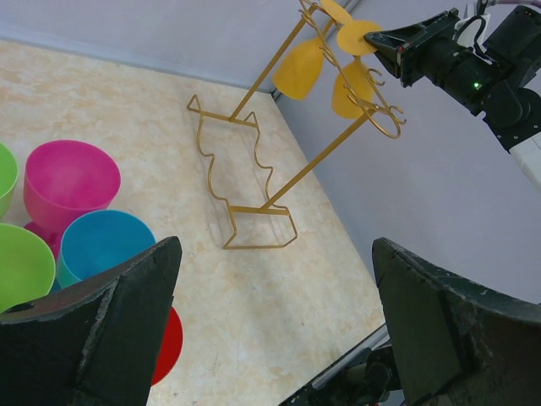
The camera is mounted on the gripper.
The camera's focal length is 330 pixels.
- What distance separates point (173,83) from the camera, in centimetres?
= 75.2
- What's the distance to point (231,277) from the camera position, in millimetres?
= 571
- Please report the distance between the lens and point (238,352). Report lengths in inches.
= 20.0
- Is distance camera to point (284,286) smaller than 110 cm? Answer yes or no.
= yes
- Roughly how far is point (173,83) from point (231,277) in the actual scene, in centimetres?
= 46.9
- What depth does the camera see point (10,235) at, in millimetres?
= 274
